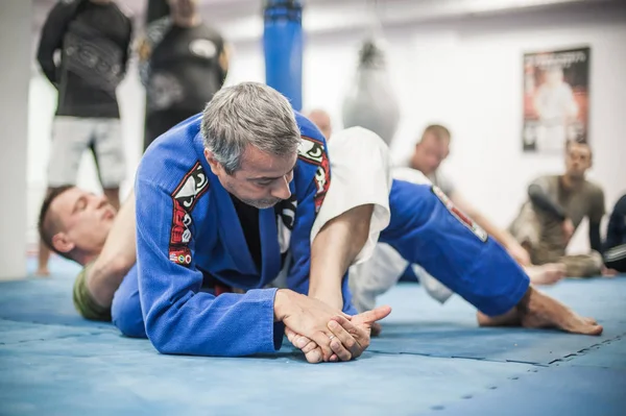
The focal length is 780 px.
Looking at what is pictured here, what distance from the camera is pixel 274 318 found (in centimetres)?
187

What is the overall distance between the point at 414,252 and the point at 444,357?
1.80 ft

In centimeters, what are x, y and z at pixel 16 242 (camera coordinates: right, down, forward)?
(-189, 22, 496)

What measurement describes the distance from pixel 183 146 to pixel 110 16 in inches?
132

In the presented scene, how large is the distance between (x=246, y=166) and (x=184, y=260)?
296mm

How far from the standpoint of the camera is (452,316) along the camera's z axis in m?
3.21

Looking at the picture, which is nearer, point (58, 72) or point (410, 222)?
point (410, 222)

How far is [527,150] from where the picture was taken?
8836 millimetres

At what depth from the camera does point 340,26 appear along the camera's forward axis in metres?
9.64

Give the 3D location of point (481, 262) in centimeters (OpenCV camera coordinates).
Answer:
(53, 17, 245)

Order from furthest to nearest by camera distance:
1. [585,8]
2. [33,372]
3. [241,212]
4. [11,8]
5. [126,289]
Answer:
[585,8]
[11,8]
[126,289]
[241,212]
[33,372]

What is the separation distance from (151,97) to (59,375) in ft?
11.8

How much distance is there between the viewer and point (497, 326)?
2719mm

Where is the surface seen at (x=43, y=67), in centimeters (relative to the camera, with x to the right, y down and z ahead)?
(-175, -91, 506)

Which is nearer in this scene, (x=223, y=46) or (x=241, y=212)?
(x=241, y=212)

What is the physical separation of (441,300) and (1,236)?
3043mm

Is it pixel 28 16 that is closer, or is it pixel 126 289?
pixel 126 289

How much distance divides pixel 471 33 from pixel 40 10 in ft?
18.8

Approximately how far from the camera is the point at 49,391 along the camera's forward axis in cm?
159

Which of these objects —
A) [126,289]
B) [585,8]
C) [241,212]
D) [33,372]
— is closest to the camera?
[33,372]

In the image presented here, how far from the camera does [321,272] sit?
211 cm

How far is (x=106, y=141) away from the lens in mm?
5031

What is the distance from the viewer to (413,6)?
914cm
